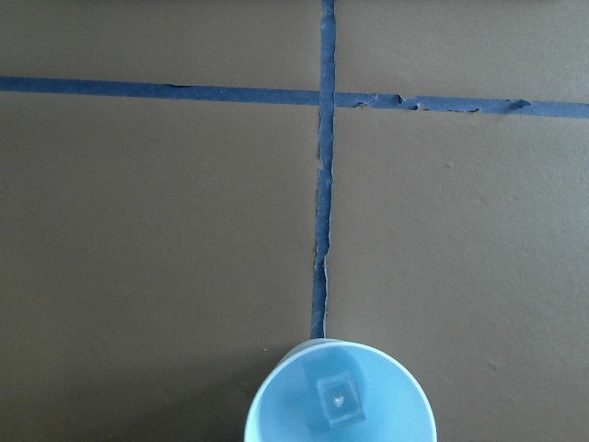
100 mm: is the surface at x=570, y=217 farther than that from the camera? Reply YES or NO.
YES

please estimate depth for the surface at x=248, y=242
about 262 mm

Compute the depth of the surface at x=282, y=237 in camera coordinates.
about 263 mm

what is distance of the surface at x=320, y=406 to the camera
about 237 mm

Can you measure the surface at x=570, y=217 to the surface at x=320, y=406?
about 195 mm

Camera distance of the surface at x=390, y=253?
about 264 mm

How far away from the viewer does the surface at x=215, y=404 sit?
about 250 mm

